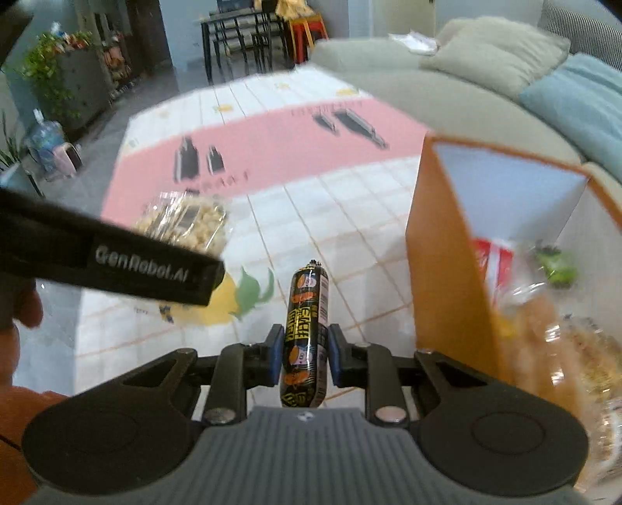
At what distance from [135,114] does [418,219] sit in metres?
2.880

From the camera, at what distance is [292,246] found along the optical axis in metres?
0.295

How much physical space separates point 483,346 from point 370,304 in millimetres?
143

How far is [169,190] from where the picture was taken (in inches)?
15.27

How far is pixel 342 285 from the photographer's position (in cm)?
26.0

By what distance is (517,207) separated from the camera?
9.49 inches

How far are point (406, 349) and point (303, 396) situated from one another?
0.447ft

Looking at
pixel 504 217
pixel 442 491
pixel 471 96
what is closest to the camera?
pixel 442 491

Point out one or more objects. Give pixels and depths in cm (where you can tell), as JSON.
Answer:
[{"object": "open box", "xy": [443, 272], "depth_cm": 16.8}, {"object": "packet", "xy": [182, 223]}]

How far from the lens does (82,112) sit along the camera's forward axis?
190.2 cm

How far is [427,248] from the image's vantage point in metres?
0.211

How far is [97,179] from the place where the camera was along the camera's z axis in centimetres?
131.4

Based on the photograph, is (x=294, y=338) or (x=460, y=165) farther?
(x=460, y=165)

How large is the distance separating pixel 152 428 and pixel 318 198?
0.322 meters

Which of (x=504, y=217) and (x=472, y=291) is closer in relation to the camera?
(x=472, y=291)

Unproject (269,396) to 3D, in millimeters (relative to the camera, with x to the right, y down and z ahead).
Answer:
(-28, 100, 199)

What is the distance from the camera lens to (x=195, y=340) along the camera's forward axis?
0.231 metres

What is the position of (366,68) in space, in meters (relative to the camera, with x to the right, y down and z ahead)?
(0.207, -0.675, 0.838)
